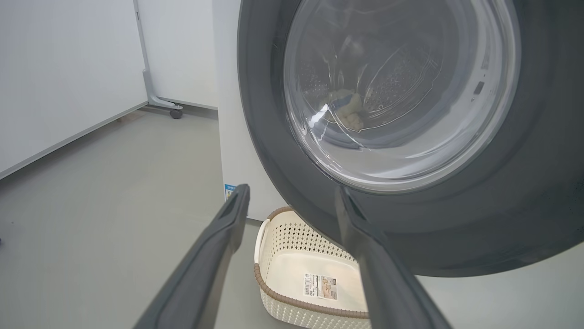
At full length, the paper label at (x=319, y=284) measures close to eight centimetres.
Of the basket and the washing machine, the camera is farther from the basket.
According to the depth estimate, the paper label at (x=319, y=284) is fifty-three centimetres from the camera.
